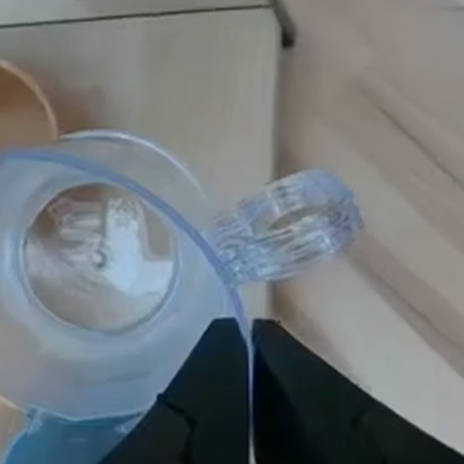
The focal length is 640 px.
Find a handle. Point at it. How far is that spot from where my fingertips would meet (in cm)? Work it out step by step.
Where the fingertips would meet: pixel (248, 353), depth ≈ 11.0 cm
Handle: pixel (294, 224), depth ≈ 13.8 cm
Forward = object depth - fingertip depth = 13.8 - 11.0 = 2.8 cm
Right of the fingertips ≈ 1.3 cm
Down from the fingertips ≈ -2.3 cm
Straight-line distance = √(forward² + right² + down²) = √(2.8² + 1.3² + (-2.3)²) = 3.8 cm
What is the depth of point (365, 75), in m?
0.347
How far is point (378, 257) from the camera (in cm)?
34.6
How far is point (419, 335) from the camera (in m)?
0.340
